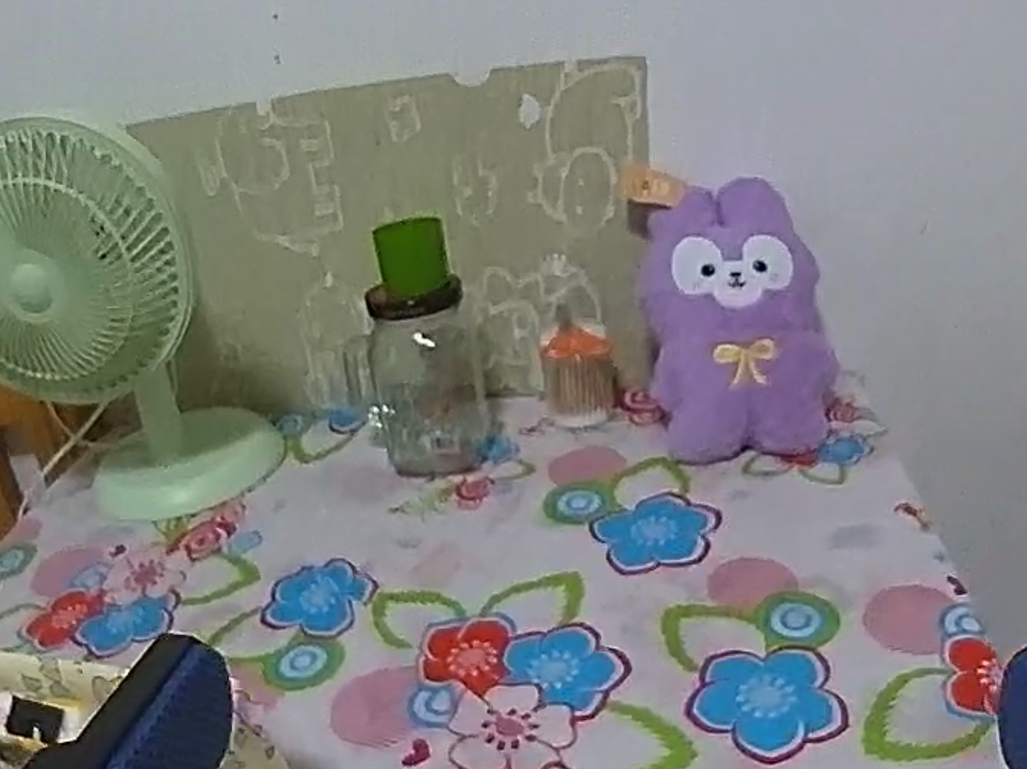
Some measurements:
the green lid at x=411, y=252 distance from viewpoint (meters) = 0.655
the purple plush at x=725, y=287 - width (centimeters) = 12.6
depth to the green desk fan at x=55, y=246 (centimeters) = 54.3
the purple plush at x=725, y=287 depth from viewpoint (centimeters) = 69.1
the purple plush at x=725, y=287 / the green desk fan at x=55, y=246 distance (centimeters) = 47.8
